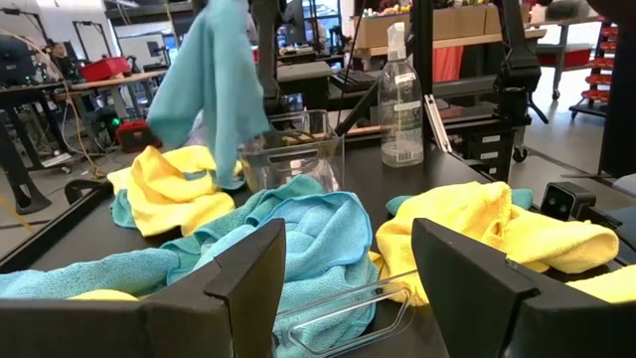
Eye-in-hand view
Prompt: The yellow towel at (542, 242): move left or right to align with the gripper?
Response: left

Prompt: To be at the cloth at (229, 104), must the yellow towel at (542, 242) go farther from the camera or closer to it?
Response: farther

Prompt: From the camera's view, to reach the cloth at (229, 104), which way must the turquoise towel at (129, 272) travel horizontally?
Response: right

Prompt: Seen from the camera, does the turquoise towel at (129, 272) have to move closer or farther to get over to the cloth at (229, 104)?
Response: farther

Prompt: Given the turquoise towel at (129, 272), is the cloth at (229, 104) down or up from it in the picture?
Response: up

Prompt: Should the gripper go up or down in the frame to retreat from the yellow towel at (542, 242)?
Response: up

